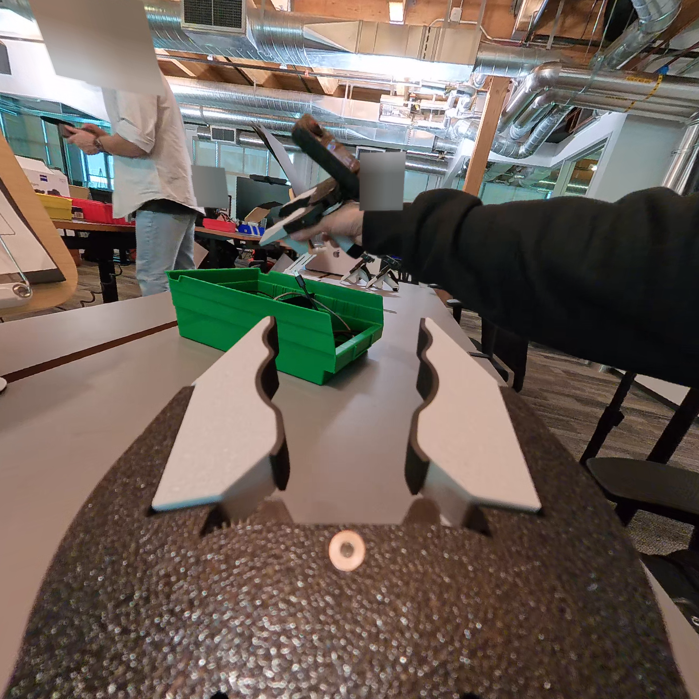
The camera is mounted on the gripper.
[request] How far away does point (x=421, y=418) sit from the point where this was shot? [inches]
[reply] 3.2 in
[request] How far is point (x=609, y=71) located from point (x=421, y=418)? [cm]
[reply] 399.3 cm
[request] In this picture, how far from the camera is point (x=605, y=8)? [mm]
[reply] 2684 mm
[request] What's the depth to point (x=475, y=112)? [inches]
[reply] 158.8 in
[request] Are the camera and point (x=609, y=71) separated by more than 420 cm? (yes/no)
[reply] no
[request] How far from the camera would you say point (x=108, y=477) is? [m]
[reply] 0.065 m
